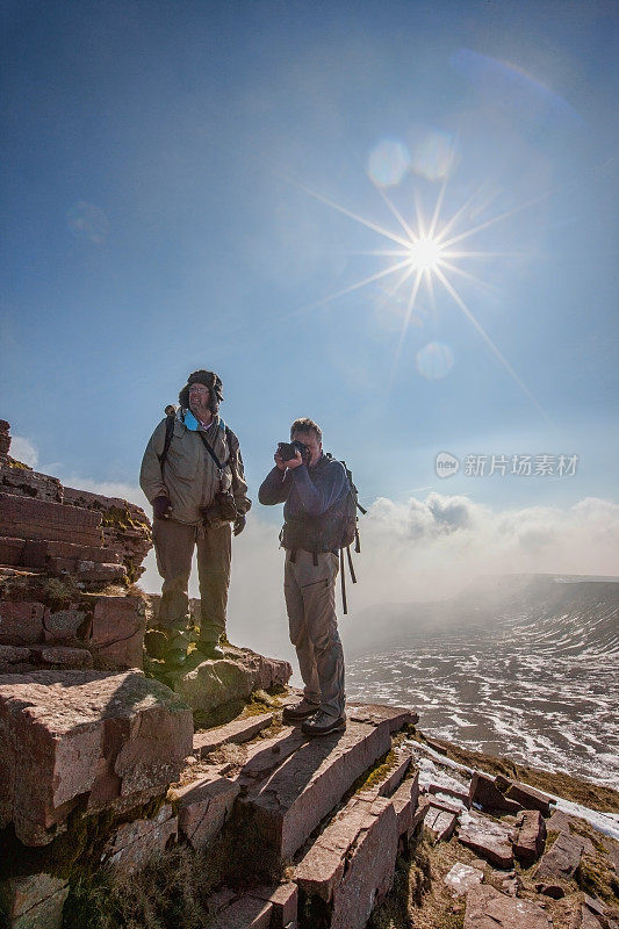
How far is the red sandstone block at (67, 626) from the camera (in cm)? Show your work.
Edges: (43, 615), (87, 615)
Real size ≈ 29.4 cm
Apparent size = 87 - 43 = 44 px
Focal length ≈ 430 px
Depth = focal length * real size / apparent size = 430 * 29.4 / 44 = 287.3 cm
